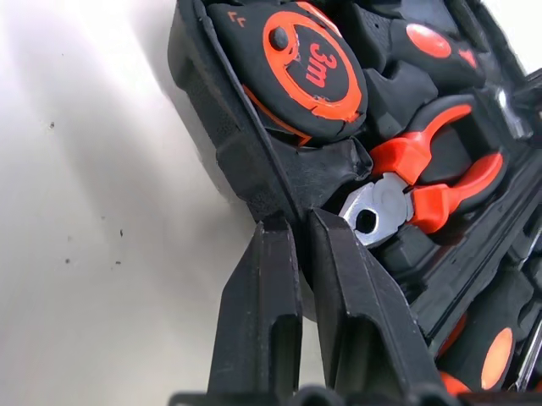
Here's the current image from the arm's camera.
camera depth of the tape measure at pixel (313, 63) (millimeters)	108
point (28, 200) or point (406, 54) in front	point (28, 200)
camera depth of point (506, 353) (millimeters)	140
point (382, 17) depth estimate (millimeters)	144
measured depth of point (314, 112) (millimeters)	104
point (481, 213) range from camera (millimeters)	141
